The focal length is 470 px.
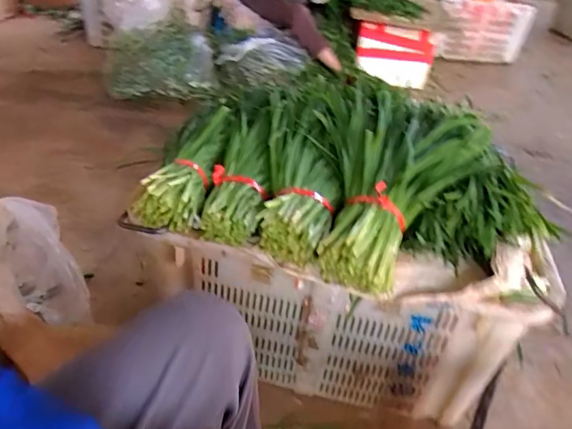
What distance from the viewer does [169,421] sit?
404mm

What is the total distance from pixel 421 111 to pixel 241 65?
1.394 m

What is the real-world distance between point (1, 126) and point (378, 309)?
160.2cm

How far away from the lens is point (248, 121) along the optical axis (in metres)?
0.870

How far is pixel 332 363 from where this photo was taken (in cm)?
80.0

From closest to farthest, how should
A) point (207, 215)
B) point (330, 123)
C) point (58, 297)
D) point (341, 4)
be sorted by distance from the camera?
point (207, 215) < point (330, 123) < point (58, 297) < point (341, 4)

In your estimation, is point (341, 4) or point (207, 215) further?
point (341, 4)

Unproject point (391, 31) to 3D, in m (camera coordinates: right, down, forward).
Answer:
(0.483, -0.835, 2.193)

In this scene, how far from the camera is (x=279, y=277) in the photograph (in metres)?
0.726

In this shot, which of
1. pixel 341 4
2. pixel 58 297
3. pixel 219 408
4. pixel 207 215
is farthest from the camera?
pixel 341 4

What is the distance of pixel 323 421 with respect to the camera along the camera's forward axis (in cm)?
83.6

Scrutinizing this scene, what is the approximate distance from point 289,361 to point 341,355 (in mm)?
99

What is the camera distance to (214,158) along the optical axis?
775 millimetres

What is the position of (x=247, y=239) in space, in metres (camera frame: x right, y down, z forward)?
(-0.055, 0.036, 0.675)

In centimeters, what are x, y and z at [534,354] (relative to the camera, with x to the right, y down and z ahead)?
(56.6, 31.9, 106.9)

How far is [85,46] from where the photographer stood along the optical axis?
2351 mm

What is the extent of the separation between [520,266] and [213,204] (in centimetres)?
42.4

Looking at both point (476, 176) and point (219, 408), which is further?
point (476, 176)

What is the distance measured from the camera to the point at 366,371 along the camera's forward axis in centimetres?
79.4

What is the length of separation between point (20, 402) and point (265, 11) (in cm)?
237.0

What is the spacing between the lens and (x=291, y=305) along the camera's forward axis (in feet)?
2.446

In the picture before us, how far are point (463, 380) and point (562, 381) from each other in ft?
1.173

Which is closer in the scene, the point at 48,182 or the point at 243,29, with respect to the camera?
the point at 48,182
